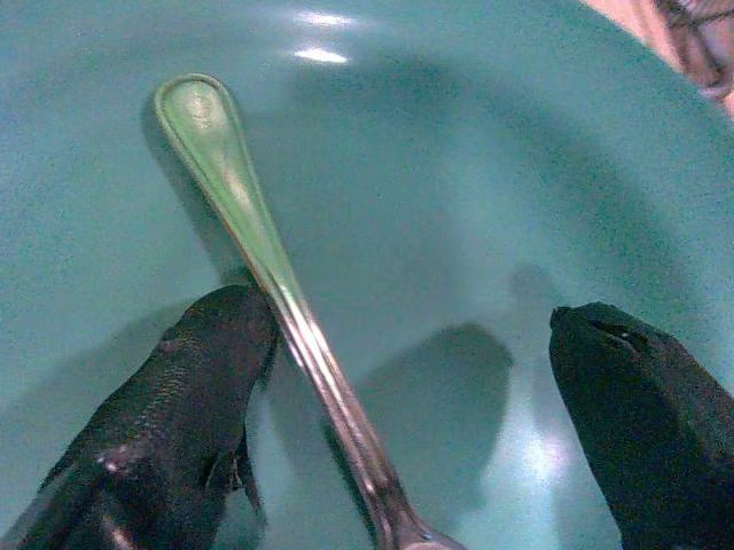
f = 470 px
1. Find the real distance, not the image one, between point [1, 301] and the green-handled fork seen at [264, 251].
5.3 cm
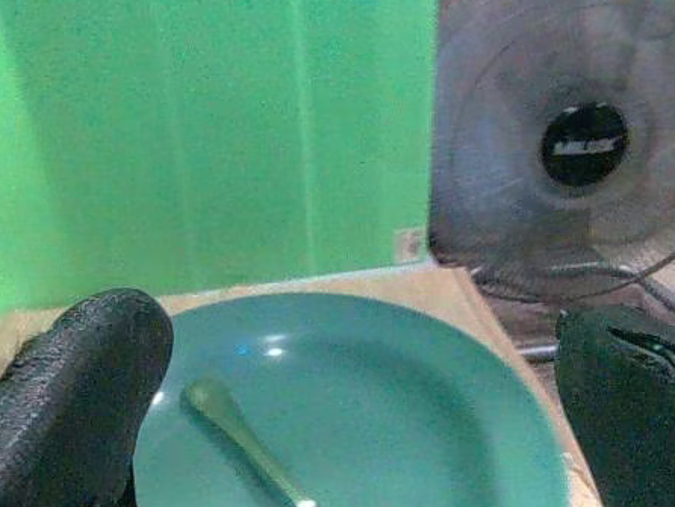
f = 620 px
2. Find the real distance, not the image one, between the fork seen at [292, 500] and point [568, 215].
60.0 cm
